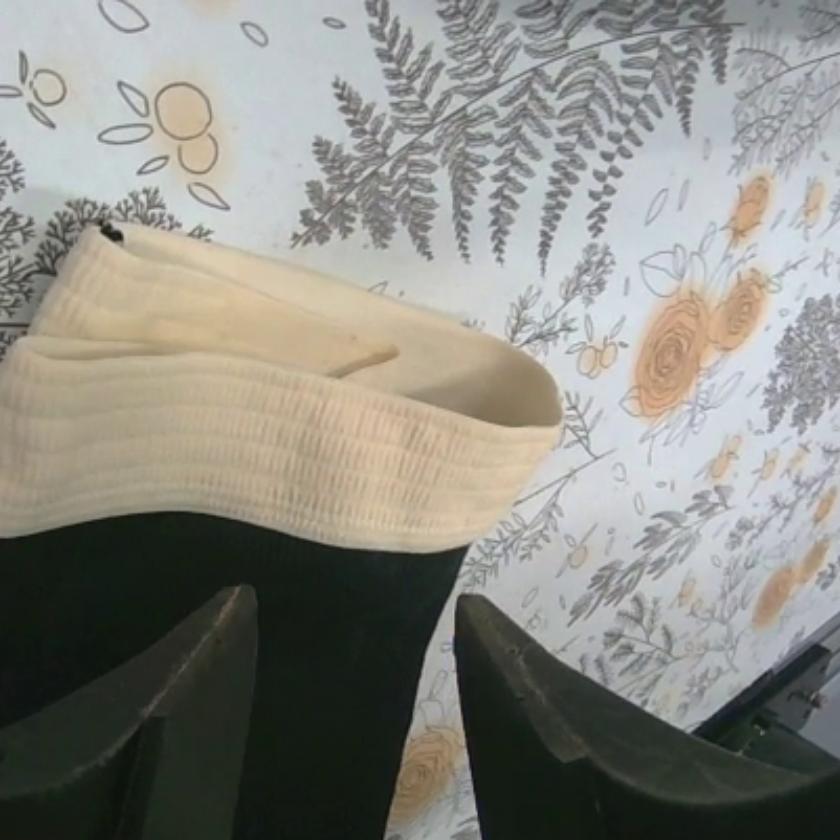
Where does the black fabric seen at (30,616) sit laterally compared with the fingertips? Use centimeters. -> 6.3 centimeters left, more or less.
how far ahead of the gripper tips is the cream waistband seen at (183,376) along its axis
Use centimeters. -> 2.8 centimeters ahead.
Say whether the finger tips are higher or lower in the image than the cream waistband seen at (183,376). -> The finger tips are lower in the image.
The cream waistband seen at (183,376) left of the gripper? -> yep
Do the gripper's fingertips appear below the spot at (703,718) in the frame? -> Nope.
